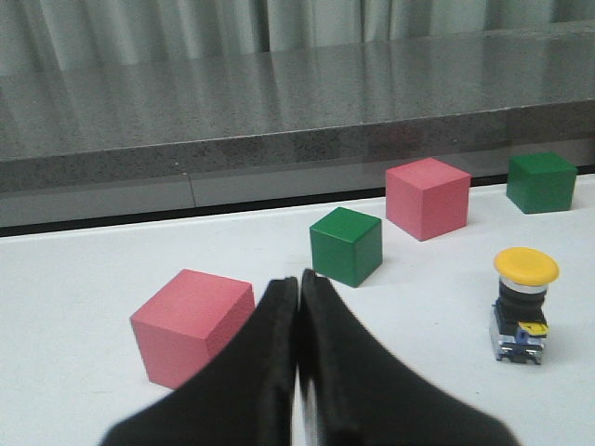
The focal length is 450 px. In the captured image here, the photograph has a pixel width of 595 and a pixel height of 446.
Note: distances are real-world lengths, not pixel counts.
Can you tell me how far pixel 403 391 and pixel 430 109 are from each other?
20.04 inches

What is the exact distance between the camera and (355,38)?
1064 millimetres

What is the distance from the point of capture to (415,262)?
429mm

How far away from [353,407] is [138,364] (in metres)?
0.321

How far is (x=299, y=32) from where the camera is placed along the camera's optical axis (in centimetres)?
107.6

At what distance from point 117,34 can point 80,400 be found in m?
0.908

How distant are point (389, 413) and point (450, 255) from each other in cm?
39.6

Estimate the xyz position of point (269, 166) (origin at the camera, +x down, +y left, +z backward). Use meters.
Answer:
(-0.042, 0.034, -0.532)

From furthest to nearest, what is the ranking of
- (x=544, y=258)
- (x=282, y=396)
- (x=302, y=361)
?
(x=544, y=258) > (x=302, y=361) > (x=282, y=396)

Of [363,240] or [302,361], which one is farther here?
[363,240]

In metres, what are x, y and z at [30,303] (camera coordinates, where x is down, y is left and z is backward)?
(0.093, 0.246, -0.423)

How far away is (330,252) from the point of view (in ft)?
1.310

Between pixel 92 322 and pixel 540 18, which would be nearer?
pixel 92 322

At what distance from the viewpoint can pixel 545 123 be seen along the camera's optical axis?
52.2cm

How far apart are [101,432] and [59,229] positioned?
31.8 cm

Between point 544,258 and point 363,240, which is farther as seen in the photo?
point 363,240

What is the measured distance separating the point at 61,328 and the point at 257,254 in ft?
0.601

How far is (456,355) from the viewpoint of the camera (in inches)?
12.84

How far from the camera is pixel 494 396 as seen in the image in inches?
11.59

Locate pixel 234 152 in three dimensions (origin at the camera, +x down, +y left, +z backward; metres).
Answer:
(-0.056, 0.071, -0.512)

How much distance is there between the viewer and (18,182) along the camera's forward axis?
510 millimetres

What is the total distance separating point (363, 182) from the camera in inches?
21.61

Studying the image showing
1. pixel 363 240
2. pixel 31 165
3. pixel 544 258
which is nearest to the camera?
pixel 544 258
